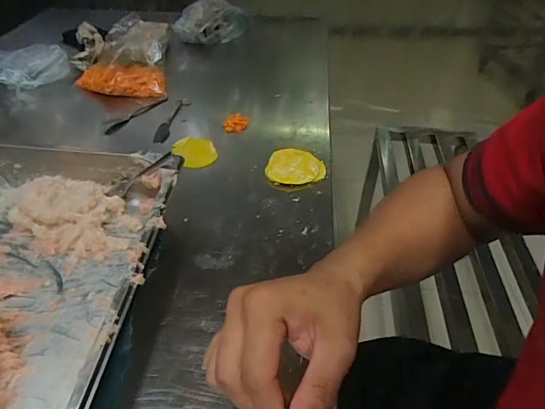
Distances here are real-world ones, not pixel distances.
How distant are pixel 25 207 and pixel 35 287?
0.350 ft

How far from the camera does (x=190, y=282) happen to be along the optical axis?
454mm

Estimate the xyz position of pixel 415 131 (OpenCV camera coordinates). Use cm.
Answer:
(39.1, -19.8, 114.6)

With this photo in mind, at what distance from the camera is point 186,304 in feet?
1.42

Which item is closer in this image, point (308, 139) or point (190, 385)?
point (190, 385)

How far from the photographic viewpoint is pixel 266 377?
9.42 inches

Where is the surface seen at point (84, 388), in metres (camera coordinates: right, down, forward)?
(-0.135, 0.132, 0.295)

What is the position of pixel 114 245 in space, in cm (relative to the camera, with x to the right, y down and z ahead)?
(-18.1, 4.7, 47.1)

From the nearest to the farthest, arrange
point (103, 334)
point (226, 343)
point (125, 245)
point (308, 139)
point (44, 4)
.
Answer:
1. point (226, 343)
2. point (103, 334)
3. point (125, 245)
4. point (44, 4)
5. point (308, 139)

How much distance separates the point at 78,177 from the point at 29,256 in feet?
0.38

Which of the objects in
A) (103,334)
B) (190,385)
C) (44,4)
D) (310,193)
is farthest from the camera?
(44,4)

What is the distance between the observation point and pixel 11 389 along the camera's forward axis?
349 millimetres

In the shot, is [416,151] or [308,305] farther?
[416,151]

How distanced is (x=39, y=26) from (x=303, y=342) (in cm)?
109.4

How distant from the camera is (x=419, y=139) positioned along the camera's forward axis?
115.5 centimetres

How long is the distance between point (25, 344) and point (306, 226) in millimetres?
327

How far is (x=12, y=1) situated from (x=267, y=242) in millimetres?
946

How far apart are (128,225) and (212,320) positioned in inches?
6.48

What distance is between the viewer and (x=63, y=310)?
414 millimetres

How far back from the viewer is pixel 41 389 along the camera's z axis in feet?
1.16

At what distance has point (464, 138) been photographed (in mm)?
1149

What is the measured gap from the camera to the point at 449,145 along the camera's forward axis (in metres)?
1.14
